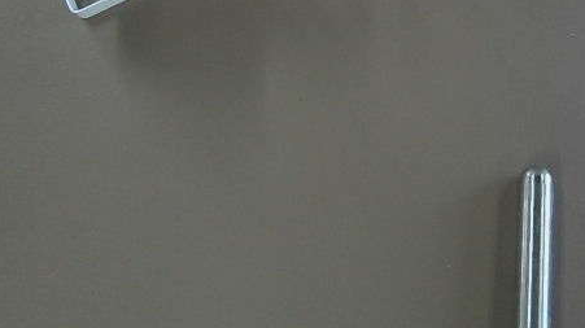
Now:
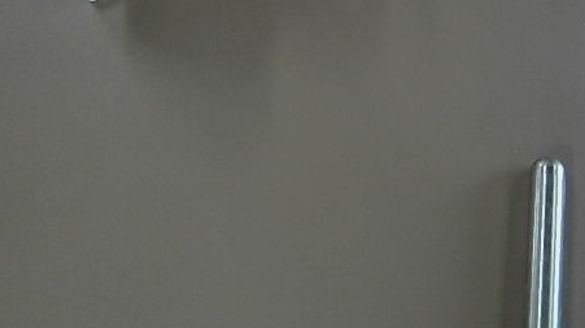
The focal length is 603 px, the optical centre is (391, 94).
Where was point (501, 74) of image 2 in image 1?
[489, 84]
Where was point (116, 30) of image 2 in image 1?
[107, 46]
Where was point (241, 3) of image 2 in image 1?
[232, 17]
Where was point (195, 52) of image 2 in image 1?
[186, 67]
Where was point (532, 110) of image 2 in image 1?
[520, 120]
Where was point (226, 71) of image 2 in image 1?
[217, 86]
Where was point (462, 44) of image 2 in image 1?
[450, 55]
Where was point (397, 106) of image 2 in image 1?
[386, 118]
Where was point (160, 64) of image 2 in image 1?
[151, 79]
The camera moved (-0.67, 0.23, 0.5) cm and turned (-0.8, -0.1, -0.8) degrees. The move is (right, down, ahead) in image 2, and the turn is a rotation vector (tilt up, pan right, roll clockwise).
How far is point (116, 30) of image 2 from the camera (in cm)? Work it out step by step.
Same point in image 1: (107, 46)
Lens distortion: small
Without the rotation = (107, 46) rotated by (0.8, 0.1, 0.8) degrees = (109, 34)
Disparity in x = 109 − 116 = -7 px, too small to triangulate
Depth by eye ≈ 43.5 cm
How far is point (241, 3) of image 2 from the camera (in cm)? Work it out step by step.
Same point in image 1: (232, 17)
Lens distortion: small
Without the rotation = (232, 17) rotated by (0.8, 0.1, 0.8) degrees = (234, 6)
Disparity in x = 234 − 241 = -7 px, too small to triangulate
Depth by eye ≈ 44.0 cm
